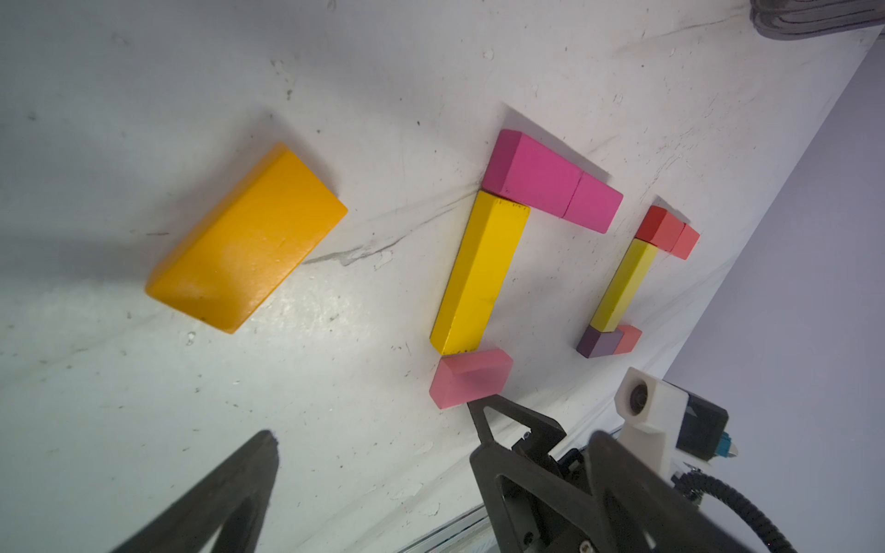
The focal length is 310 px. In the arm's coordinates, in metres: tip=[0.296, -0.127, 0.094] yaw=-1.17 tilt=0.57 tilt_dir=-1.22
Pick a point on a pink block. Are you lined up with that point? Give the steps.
Pink block: pixel (471, 379)
Going straight down, the gripper lands at: (352, 316)
Gap right in the image ~ 0.068 m
Gap up in the image ~ -0.067 m
Image right, in the arm's axes = (cos(yaw), sin(yaw)) = (cos(-1.17), sin(-1.17)) = (0.390, -0.921)
Image up, in the arm's axes = (-sin(yaw), cos(yaw)) = (0.921, 0.390)
Move = gap right * image right + gap up * image up = 0.068 * (0.390, -0.921) + (-0.067) * (0.921, 0.390) = (-0.035, -0.089) m
Target = tip + move = (0.296, -0.127) + (-0.035, -0.089) = (0.261, -0.216) m
Distance to move = sqrt((-0.035)**2 + (-0.089)**2) = 0.096 m
Lined up (within 0.02 m)? 0.096 >= 0.02, so no
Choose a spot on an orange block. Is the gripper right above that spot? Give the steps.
Orange block: pixel (247, 239)
Going straight down, the gripper lands at: (352, 316)
Gap right in the image ~ -0.033 m
Gap up in the image ~ 0.051 m
Image right, in the arm's axes = (cos(yaw), sin(yaw)) = (cos(-1.17), sin(-1.17)) = (0.390, -0.921)
Image up, in the arm's axes = (-sin(yaw), cos(yaw)) = (0.921, 0.390)
Move = gap right * image right + gap up * image up = -0.033 * (0.390, -0.921) + 0.051 * (0.921, 0.390) = (0.034, 0.050) m
Target = tip + move = (0.296, -0.127) + (0.034, 0.050) = (0.330, -0.077) m
Distance to move = sqrt(0.034**2 + 0.050**2) = 0.060 m
Lined up (within 0.02 m)? 0.060 >= 0.02, so no
